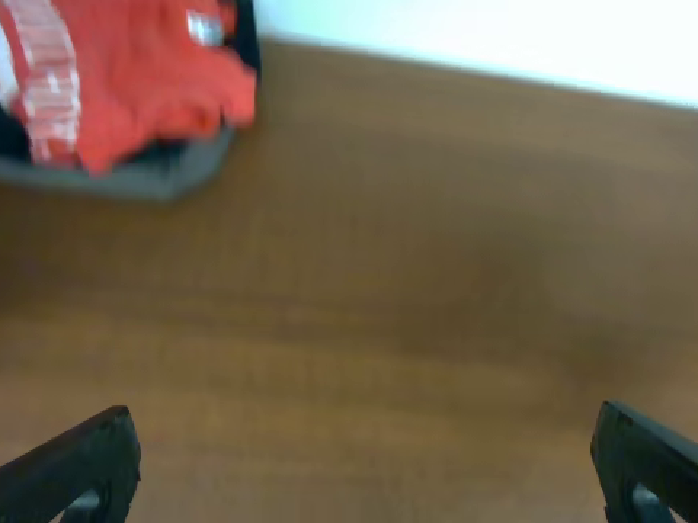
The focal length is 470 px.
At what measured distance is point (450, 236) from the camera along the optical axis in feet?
1.566

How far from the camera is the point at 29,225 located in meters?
0.425

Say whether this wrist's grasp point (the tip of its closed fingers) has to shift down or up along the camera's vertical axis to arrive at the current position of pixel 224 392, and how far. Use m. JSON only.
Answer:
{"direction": "down", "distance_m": 0.067}

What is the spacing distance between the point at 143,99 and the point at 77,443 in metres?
0.415

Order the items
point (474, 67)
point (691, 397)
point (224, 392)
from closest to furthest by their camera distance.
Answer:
point (224, 392) → point (691, 397) → point (474, 67)

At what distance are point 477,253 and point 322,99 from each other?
0.265 meters

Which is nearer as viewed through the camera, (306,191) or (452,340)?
(452,340)

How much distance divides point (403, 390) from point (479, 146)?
1.048 ft

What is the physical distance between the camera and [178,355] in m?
0.378

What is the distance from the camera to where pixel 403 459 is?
0.354 meters

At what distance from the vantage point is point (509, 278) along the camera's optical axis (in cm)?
45.8

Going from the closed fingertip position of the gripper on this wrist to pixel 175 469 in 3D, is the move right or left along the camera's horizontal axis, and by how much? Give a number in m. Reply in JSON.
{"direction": "left", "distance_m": 0.124}

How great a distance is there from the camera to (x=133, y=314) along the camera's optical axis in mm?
392

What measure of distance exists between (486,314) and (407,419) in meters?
0.126

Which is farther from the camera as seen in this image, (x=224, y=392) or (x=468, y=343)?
(x=468, y=343)

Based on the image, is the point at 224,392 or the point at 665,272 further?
the point at 665,272

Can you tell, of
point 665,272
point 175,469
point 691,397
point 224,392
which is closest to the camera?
point 175,469

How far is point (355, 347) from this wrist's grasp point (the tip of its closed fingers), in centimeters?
30.7

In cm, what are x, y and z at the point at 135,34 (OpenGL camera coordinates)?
(-20.7, 22.2, -46.8)

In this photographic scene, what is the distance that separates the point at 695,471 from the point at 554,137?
59.2 cm

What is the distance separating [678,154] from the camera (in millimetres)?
600

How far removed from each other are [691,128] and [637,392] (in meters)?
0.443

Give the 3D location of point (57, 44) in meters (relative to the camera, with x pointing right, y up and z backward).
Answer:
(-0.272, 0.203, -0.450)

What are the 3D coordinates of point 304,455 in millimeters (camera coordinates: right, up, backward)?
(-32, -143, -349)

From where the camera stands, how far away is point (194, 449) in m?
0.342

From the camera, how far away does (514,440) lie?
0.371 m

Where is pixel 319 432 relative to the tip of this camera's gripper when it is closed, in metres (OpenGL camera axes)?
(-0.026, -0.096, -0.264)
